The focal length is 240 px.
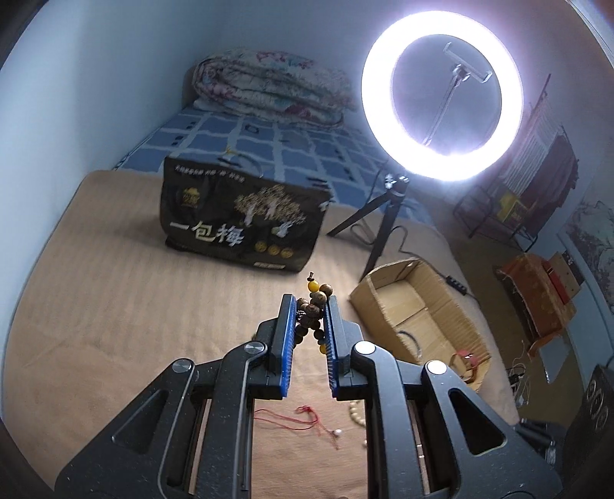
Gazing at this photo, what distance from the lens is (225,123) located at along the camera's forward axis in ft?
2.566

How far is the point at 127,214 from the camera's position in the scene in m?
0.333

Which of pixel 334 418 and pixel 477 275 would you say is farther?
pixel 477 275

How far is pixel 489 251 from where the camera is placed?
1612 mm

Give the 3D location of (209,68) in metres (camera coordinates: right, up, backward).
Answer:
(-0.391, 0.691, -0.692)

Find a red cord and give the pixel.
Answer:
(290, 421)

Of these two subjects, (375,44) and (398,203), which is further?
(398,203)

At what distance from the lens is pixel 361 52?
1.071 m

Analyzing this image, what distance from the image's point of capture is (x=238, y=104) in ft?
2.790

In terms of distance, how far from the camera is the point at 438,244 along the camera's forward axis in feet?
2.077

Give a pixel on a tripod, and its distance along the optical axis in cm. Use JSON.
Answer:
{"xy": [383, 230], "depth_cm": 38.2}

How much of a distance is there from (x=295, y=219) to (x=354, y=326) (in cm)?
24.4

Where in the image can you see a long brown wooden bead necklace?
(313,307)

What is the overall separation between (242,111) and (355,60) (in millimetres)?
833

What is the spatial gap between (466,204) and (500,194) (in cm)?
36.1

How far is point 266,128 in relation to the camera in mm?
859

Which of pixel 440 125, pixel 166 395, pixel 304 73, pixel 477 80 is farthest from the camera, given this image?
pixel 304 73

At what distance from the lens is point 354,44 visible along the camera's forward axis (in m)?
1.032

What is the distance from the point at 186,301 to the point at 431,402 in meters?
0.307

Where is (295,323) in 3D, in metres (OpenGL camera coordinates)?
(-0.006, -0.037, -0.104)

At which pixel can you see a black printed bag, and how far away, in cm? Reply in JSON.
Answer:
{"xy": [241, 227], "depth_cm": 32.5}
